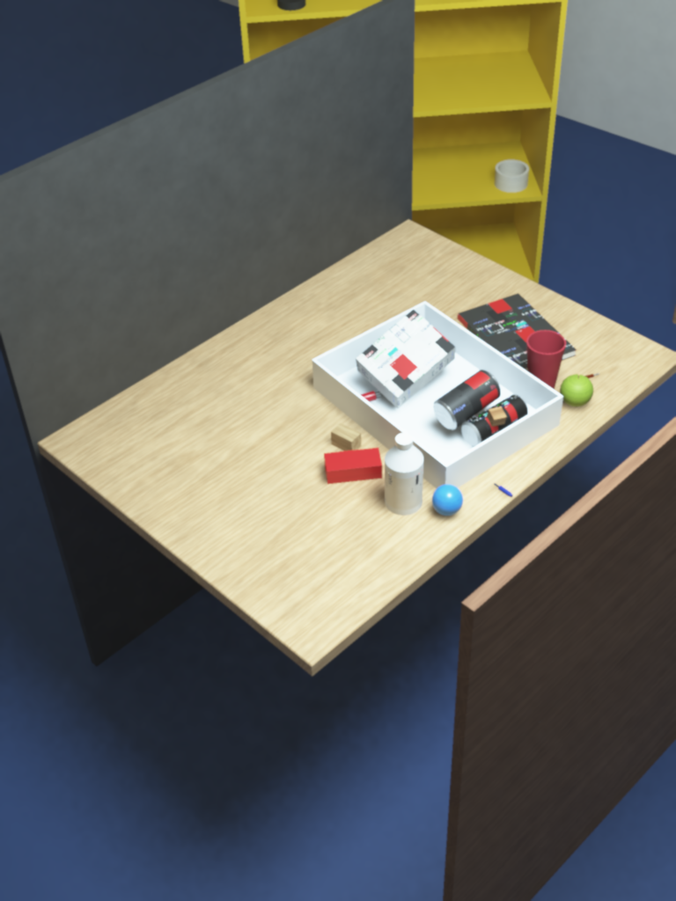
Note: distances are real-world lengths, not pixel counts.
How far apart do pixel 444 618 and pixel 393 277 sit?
2.759ft

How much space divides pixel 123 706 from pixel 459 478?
105.6 cm

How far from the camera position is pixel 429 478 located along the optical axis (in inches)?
86.88

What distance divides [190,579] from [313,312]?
767 millimetres

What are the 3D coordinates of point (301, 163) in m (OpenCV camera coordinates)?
(-0.077, -0.604, 2.495)

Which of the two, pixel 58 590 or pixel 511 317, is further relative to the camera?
pixel 58 590

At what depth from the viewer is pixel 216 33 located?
5337 mm

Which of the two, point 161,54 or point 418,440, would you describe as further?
point 161,54

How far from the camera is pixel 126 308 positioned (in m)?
2.330

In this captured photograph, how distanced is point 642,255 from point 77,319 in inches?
92.07

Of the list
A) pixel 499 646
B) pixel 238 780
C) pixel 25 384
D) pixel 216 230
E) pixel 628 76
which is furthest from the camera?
pixel 628 76

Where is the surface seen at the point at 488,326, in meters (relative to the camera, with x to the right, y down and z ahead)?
(0.320, -0.264, 2.529)

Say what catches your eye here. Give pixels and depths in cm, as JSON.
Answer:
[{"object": "block", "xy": [353, 465], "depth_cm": 220.6}]

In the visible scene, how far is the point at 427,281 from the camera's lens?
8.799ft

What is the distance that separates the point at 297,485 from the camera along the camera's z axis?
2.224 m

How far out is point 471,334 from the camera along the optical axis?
2415mm

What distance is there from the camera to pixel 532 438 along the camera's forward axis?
2.281 metres

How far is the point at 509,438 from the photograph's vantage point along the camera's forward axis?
222.7 centimetres
